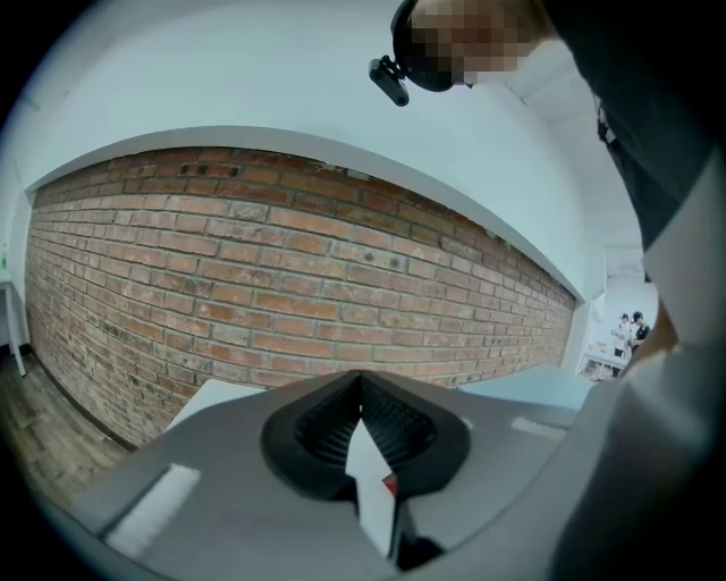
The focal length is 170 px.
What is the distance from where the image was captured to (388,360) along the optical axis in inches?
21.65

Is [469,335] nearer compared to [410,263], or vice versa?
[410,263]

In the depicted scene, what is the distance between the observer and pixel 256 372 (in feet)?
1.44

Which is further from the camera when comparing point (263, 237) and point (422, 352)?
point (422, 352)

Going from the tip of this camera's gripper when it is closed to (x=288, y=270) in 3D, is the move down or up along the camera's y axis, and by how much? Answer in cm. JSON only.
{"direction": "up", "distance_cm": 10.8}

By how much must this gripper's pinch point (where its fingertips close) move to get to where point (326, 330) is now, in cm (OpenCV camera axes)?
(-11.6, 6.4, 37.7)

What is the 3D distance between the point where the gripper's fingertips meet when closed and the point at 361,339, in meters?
0.42

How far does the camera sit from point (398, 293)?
539mm

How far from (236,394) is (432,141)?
3.015 ft

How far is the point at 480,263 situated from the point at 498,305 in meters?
0.24

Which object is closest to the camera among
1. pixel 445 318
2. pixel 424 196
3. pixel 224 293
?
pixel 224 293

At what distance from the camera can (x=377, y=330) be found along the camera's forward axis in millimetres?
530

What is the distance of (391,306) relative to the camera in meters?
0.54

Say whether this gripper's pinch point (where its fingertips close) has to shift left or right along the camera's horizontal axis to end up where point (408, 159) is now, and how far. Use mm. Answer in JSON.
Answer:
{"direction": "right", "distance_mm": 107}

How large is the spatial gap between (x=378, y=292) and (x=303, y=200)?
348 mm

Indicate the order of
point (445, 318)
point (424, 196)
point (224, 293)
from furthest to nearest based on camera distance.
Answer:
point (445, 318) → point (424, 196) → point (224, 293)

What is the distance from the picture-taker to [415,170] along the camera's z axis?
0.38m

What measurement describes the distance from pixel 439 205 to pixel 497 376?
3.051 feet

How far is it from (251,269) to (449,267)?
64.5cm

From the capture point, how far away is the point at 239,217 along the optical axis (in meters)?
0.40

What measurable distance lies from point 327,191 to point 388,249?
252 millimetres

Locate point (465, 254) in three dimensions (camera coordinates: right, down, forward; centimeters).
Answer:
(40.0, -14.0, 60.6)

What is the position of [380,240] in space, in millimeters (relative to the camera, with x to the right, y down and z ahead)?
(53, -154, 509)

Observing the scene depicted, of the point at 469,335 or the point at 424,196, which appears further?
the point at 469,335

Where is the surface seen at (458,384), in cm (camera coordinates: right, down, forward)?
(43.1, 42.3, 66.0)

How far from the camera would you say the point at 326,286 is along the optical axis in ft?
1.57

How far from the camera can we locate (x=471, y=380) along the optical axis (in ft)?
2.24
